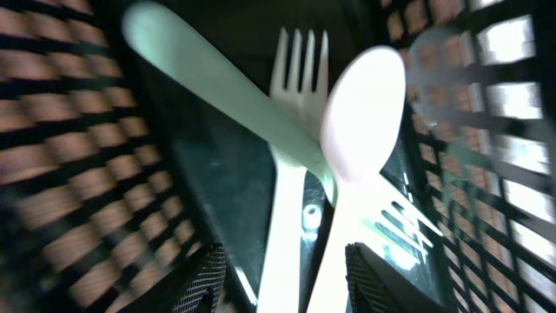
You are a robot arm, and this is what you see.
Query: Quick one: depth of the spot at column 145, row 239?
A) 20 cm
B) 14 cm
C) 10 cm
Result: C
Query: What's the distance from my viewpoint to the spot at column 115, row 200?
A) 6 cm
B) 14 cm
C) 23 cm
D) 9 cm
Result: D
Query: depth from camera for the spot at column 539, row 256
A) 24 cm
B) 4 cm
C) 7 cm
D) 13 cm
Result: C
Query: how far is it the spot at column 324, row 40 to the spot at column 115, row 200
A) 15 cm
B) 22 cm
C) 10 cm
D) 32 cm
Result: C
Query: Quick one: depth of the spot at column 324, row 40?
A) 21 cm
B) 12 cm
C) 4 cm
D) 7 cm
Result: B
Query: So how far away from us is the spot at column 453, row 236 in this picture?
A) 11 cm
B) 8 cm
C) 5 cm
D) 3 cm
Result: A
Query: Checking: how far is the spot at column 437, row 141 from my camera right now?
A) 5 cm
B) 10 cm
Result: B
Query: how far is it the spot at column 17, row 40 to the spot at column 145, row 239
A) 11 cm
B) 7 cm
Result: B
